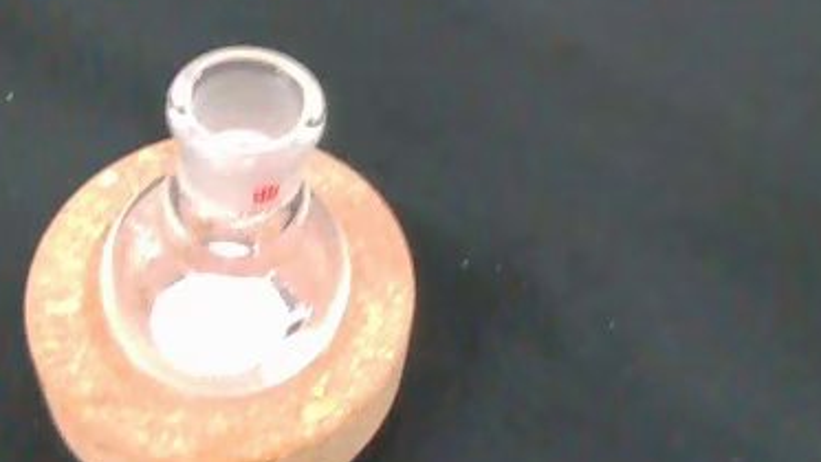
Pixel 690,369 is 0.0 cm above the table.
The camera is 29.5 cm above the table.
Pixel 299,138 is 9.0 cm above the table.
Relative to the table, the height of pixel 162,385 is 3.0 cm.
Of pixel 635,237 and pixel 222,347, pixel 222,347 is higher.
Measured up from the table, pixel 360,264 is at 3.0 cm.
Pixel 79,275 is 3.1 cm above the table.
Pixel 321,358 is 3.0 cm above the table.
